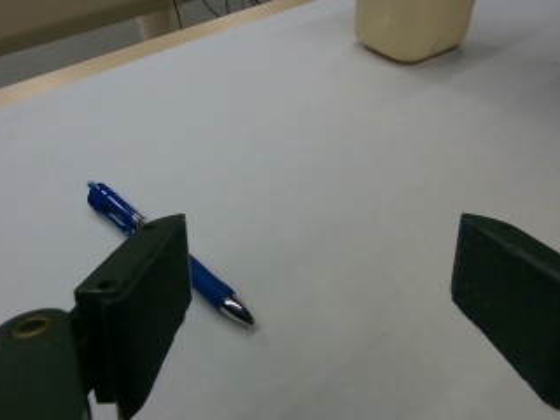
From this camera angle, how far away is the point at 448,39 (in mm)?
327

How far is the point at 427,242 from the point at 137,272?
6.54 inches

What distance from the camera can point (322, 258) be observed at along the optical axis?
199 mm

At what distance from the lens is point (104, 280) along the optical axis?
0.069 meters

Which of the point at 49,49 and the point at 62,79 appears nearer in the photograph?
the point at 62,79

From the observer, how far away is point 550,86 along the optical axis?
294mm

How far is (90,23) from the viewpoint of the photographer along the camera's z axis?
59.03 inches

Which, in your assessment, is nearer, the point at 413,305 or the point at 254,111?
the point at 413,305

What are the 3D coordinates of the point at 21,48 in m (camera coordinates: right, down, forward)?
(-0.939, -0.590, 1.399)

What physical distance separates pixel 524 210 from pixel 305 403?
16.0 cm

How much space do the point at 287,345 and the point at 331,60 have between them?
10.86 inches

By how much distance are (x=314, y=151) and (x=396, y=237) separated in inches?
3.51

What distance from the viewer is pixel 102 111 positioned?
0.323 m

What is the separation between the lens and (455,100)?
0.291 metres

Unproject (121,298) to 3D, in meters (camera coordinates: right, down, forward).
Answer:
(-0.027, 0.015, 0.066)

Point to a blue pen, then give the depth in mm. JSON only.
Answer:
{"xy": [209, 284], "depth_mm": 183}

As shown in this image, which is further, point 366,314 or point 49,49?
point 49,49

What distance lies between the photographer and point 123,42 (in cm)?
217.3
